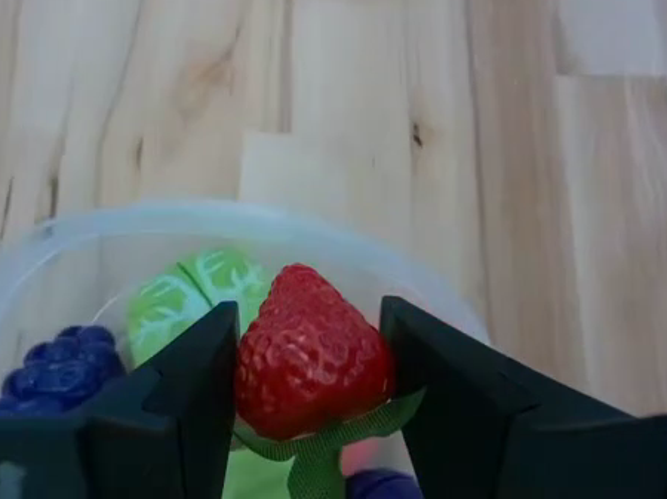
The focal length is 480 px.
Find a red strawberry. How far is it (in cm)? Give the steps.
Position in the image: (313, 359)
Endpoints: (247, 421), (357, 311)
Size in pixels = sqrt((357 - 247)**2 + (421 - 311)**2) = 156 px
Real size ~ 2.9 cm
Depth = focal length * real size / size in pixels = 480 * 2.9 / 156 = 8.9 cm
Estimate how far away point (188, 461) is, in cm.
6.1
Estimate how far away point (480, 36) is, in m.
0.21
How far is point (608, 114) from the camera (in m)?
0.20
